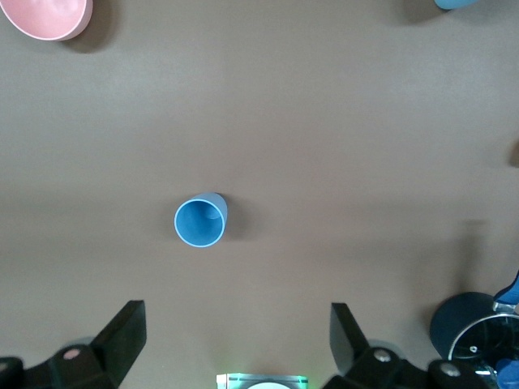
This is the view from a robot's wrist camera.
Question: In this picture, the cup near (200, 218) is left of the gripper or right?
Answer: Looks like left.

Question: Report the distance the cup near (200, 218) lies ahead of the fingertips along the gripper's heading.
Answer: Roughly 40.6 centimetres ahead of the tips.

